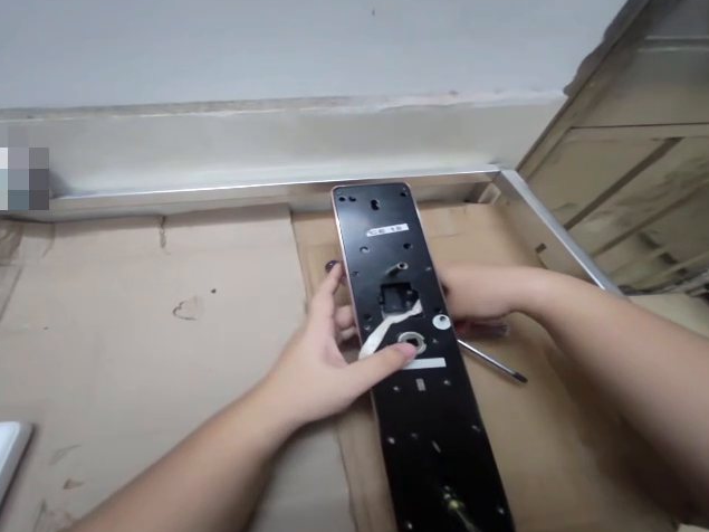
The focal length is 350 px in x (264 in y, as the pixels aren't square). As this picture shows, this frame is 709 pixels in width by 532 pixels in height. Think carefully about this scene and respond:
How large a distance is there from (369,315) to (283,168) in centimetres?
22.9

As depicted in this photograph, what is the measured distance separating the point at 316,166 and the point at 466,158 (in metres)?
0.19

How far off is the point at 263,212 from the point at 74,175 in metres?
0.21

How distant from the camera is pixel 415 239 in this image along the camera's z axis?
1.072 feet

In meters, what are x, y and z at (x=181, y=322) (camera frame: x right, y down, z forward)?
(-0.184, 0.077, 0.371)

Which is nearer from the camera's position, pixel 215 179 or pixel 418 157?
pixel 215 179

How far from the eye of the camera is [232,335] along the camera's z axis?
0.37m

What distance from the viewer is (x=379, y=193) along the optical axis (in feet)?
1.09

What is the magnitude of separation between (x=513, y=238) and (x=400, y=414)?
0.31m

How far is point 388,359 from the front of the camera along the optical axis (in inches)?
10.77

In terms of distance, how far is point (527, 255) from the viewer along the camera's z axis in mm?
450

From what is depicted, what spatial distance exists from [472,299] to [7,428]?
0.40 m

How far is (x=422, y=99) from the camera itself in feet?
1.07

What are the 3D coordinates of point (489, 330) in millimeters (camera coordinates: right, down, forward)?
(138, 84, 384)

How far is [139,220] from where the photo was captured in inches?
16.54

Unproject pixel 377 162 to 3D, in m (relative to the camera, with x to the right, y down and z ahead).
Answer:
(0.027, -0.164, 0.405)

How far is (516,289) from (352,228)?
149mm

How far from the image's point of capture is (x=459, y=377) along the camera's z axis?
0.30 metres

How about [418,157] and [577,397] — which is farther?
[418,157]

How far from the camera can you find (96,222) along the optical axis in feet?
1.35
